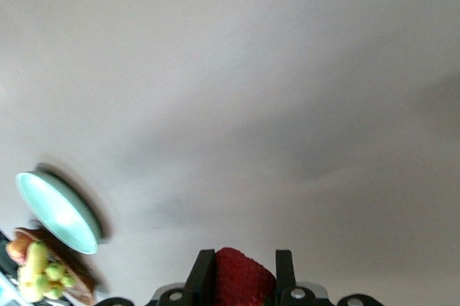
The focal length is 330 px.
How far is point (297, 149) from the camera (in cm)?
29.0
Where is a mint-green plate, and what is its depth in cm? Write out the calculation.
Location: (58, 207)
Edge pixels: (23, 172), (96, 246)
Apparent size = sqrt((96 - 23)**2 + (246 - 172)**2) = 104 px
Actual size ~ 18.5 cm
Depth = focal length * actual size / apparent size = 330 * 18.5 / 104 = 58.7 cm
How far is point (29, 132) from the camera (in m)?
0.551
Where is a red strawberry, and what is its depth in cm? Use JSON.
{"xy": [244, 285], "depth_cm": 14.8}
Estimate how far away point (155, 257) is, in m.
0.564
